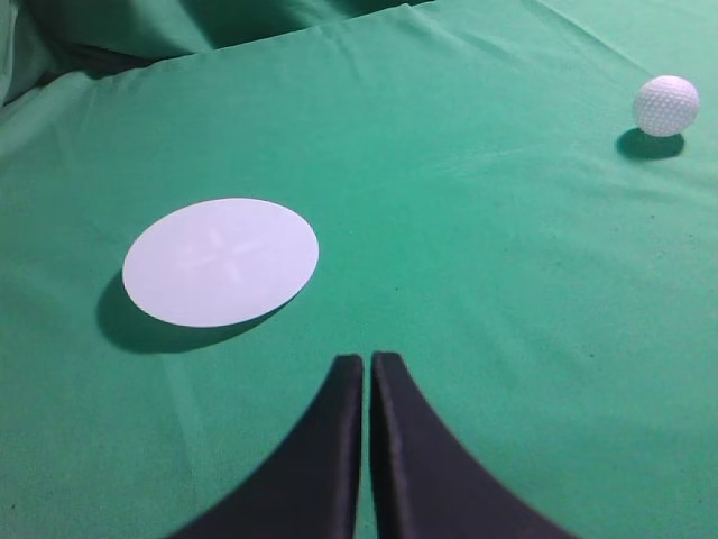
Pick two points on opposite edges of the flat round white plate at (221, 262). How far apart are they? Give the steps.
Real span: about 11.9 cm
Edge pixels: (123, 274), (317, 250)
Apparent span = sqrt((317 - 123)^2 + (274 - 250)^2) = 195 px
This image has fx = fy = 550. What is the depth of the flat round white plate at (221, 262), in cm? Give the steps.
Distance = focal length * real span / apparent span = 550 * 11.9 / 195 = 33.6 cm
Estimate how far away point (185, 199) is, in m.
0.417
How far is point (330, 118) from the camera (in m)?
0.483
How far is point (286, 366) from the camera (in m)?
0.284
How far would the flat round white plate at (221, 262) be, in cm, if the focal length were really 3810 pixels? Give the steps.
Distance = focal length * real span / apparent span = 3810 * 11.9 / 195 = 232.5 cm
